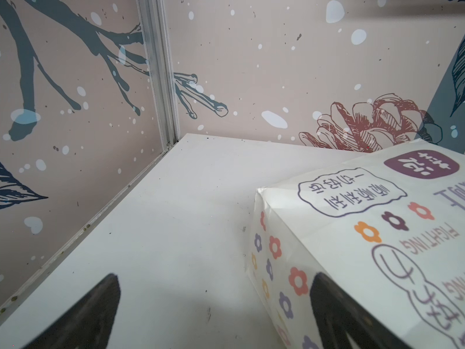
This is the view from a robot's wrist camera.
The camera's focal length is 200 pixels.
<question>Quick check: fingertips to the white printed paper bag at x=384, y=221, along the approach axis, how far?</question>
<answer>3 centimeters in the pointing direction.</answer>
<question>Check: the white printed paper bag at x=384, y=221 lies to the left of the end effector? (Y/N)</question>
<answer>N</answer>
